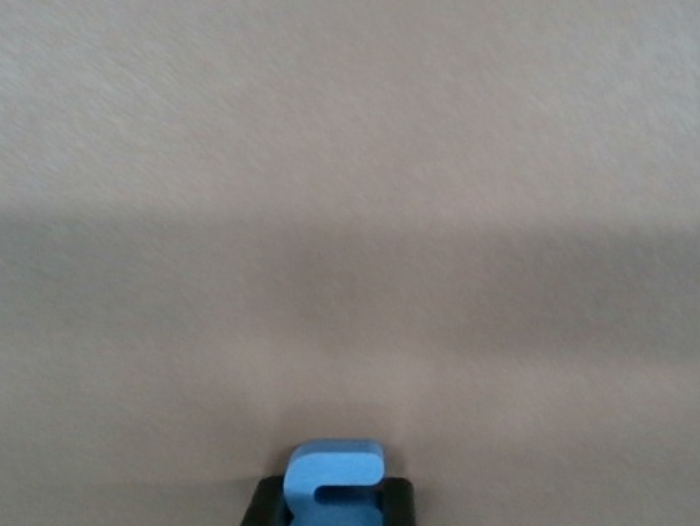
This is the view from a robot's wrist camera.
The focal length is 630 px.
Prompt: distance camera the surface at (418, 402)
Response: ~15.0 centimeters

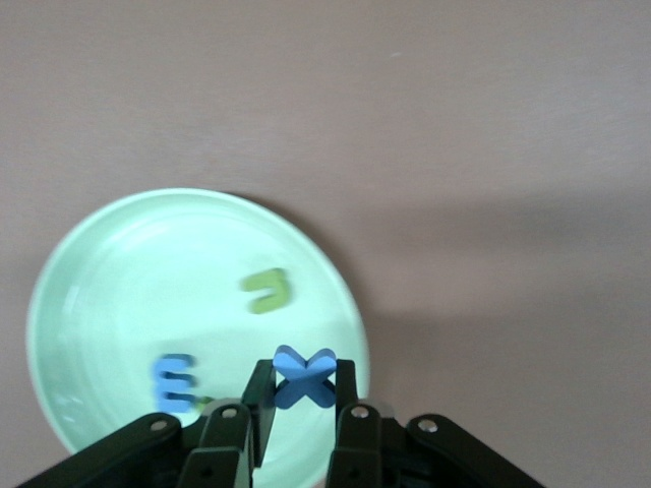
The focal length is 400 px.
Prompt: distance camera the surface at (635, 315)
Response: ~22.5 centimeters

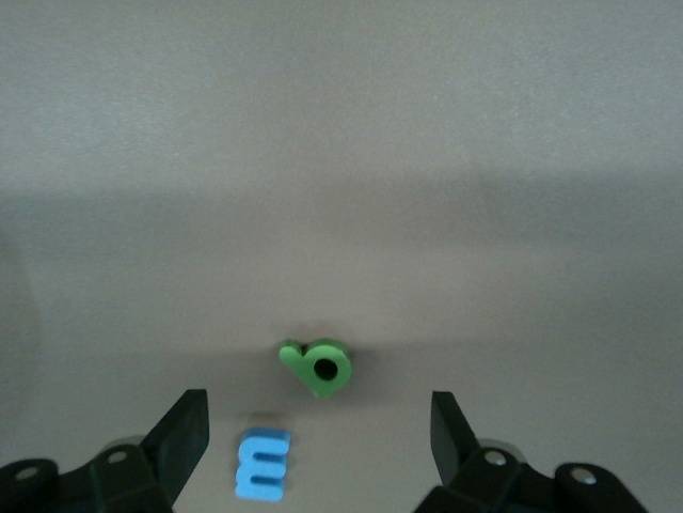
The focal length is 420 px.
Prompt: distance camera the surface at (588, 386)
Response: ~20.6 centimeters

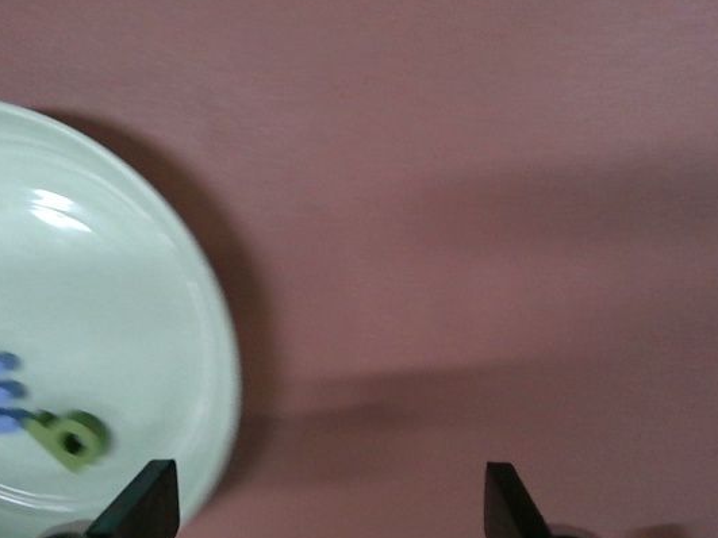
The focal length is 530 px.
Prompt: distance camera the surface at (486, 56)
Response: ~19.3 centimeters

